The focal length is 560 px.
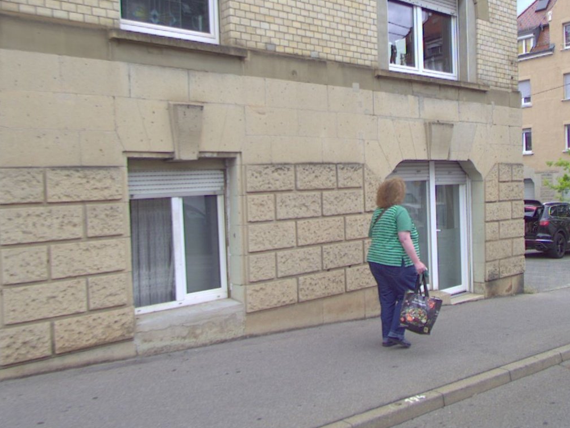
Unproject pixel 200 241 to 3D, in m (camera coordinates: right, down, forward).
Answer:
(-0.94, 0.30, 6.37)

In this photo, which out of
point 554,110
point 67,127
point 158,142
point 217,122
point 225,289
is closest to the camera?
point 67,127

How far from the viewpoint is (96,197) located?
5.08 m

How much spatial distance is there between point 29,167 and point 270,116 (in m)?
2.55

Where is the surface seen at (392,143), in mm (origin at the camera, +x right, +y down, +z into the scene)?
(1441, -908, 7500)

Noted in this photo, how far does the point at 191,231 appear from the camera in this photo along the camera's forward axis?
631cm

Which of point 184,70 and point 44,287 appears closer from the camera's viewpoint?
point 44,287

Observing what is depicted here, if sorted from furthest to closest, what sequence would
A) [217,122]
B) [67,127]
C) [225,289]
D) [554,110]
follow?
[554,110] > [225,289] > [217,122] > [67,127]

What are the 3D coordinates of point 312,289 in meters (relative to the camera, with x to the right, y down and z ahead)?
(0.32, 0.85, 6.62)

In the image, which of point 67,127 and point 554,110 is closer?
point 67,127

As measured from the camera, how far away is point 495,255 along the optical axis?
29.7 ft

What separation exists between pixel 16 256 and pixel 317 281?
3.27 metres

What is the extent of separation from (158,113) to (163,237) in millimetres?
1424

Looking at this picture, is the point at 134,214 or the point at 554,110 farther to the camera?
the point at 554,110

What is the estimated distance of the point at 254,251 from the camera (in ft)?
20.1

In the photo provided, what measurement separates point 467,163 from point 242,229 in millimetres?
4423

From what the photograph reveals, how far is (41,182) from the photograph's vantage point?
477cm

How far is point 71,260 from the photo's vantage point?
493 cm

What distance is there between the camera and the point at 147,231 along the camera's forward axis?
6106 millimetres

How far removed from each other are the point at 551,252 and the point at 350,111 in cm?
1480

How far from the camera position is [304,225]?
257 inches

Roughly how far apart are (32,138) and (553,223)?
1549 cm

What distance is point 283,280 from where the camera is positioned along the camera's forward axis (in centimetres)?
636
